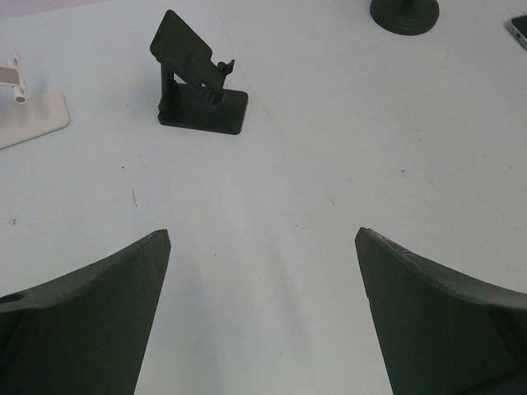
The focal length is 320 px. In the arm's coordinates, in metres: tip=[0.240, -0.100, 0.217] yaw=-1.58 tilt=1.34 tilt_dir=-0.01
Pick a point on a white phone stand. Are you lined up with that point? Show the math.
White phone stand: at (39, 115)
Going straight down, the gripper lands at: (263, 305)
Offset right in the image ≈ -0.303 m
Offset up in the image ≈ 0.243 m
Image right, in the arm's axes = (cos(yaw), sin(yaw)) = (cos(-1.58), sin(-1.58)) = (-0.009, -1.000)
Image up, in the arm's axes = (-sin(yaw), cos(yaw)) = (1.000, -0.009)
Move = offset right · image right + offset up · image up = -0.303 · (-0.009, -1.000) + 0.243 · (1.000, -0.009) = (0.246, 0.301) m
Target = tip + move = (0.240, -0.100) + (0.246, 0.301) = (0.486, 0.201) m
Distance to move = √(0.246² + 0.301²) = 0.389 m
Lined up (within 0.02 m)? 0.389 ≥ 0.02, so no
